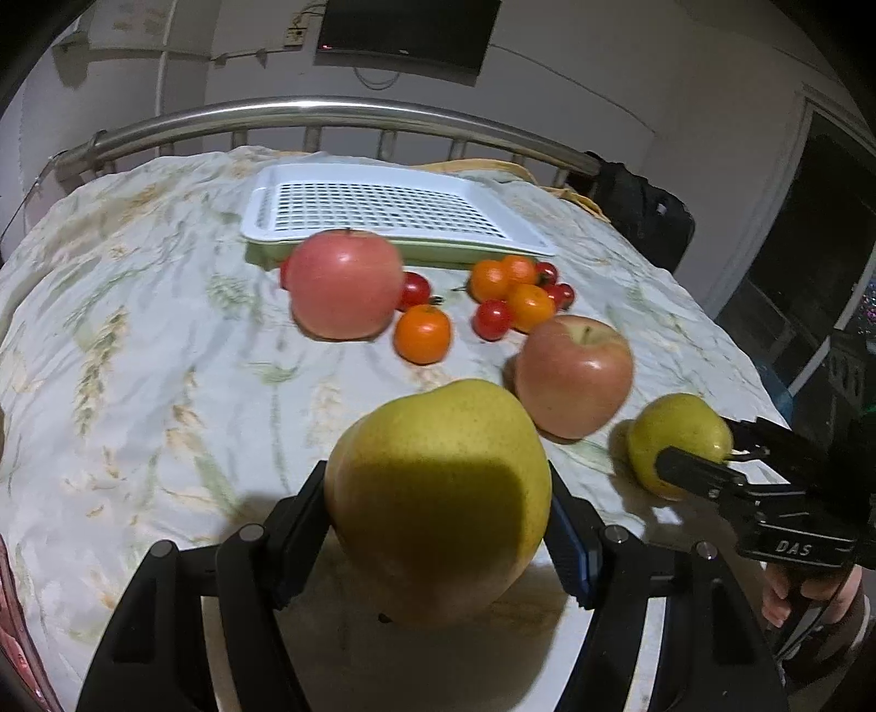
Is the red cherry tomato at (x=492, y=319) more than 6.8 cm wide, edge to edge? No.
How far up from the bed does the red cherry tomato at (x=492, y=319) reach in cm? 1.8
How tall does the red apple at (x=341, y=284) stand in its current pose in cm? 5.7
